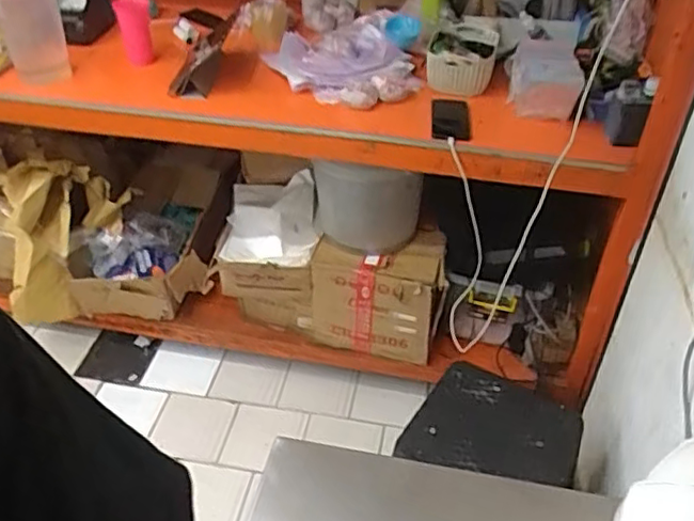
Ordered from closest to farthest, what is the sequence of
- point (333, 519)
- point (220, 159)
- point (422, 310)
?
point (333, 519) → point (422, 310) → point (220, 159)

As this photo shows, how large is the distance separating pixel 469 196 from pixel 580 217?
253 millimetres

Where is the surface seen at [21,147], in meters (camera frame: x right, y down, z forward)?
(-1.076, -0.373, 2.194)

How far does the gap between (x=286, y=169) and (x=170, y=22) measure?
0.59 m

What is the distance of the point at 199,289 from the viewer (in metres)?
1.99

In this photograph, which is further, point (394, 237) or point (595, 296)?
point (394, 237)

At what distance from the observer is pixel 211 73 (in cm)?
158.2

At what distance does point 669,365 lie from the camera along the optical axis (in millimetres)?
1194

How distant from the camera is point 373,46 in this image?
6.347 ft

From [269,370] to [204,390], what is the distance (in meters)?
0.21

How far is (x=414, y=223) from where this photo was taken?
1.84m

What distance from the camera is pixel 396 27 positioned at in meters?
1.86

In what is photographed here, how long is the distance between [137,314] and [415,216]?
2.914 feet

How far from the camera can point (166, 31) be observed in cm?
202.9

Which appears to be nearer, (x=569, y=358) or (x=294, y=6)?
(x=569, y=358)

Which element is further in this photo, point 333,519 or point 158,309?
point 158,309

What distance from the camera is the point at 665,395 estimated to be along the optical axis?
1.15 m

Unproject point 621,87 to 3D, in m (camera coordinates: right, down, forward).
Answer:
(0.589, -0.371, 1.419)

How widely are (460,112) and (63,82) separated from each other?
101.3cm

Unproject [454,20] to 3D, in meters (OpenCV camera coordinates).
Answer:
(0.310, -0.693, 1.915)

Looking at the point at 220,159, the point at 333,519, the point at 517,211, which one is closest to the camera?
the point at 333,519

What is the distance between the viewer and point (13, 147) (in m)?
2.18

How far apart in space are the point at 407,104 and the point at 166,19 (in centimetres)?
91.1
